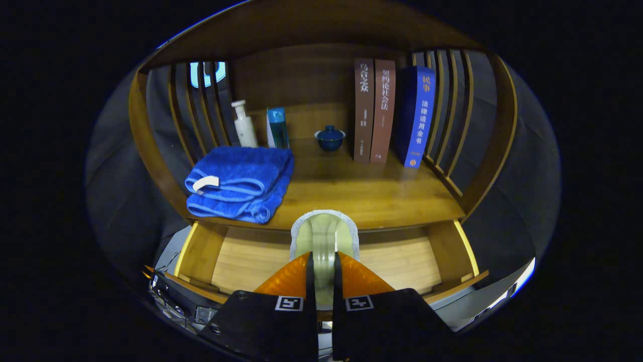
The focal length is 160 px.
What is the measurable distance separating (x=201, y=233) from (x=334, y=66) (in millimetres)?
552

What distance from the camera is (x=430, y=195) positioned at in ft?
0.865

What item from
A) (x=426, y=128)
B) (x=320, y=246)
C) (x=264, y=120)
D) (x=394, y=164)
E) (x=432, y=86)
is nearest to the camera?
(x=320, y=246)

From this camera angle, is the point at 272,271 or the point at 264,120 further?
the point at 264,120

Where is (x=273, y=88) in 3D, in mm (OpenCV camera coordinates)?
(-147, -320, 367)

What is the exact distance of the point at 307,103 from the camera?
1.327ft

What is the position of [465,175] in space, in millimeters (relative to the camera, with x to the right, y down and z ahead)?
(716, -71, 614)

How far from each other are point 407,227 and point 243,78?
0.576 meters

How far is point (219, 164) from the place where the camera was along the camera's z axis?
0.259 metres

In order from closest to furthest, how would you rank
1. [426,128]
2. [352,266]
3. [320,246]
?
[352,266]
[320,246]
[426,128]

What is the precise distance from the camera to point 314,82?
1.170ft

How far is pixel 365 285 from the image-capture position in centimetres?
8.1

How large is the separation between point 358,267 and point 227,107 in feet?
1.719

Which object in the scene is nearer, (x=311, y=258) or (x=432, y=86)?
(x=311, y=258)

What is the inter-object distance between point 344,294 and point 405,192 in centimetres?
25.2

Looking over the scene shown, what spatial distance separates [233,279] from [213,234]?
0.394ft

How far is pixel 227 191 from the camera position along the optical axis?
0.743ft

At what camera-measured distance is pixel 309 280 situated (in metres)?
0.090

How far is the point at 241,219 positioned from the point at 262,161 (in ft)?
0.391

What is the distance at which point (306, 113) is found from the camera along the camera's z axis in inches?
16.85

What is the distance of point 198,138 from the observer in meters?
0.263

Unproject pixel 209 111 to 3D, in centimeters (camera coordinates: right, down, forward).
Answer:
(-27.3, -20.4, 27.2)

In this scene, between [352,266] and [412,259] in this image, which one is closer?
[352,266]
